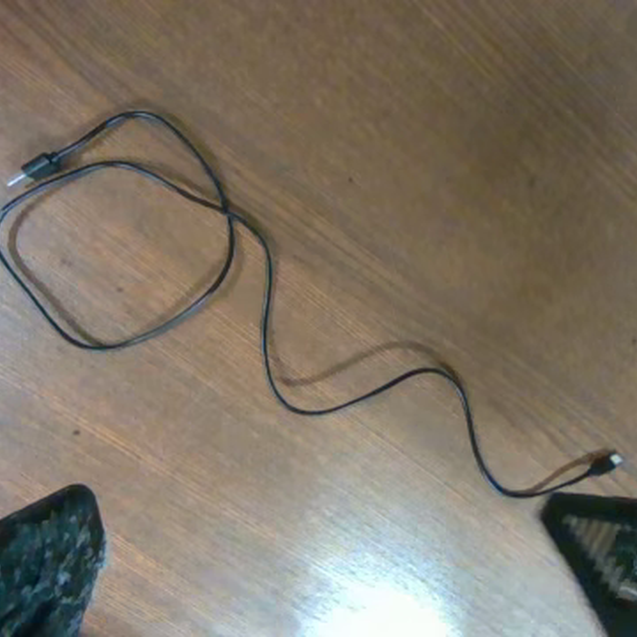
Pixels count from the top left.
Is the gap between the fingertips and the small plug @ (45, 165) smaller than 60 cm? yes
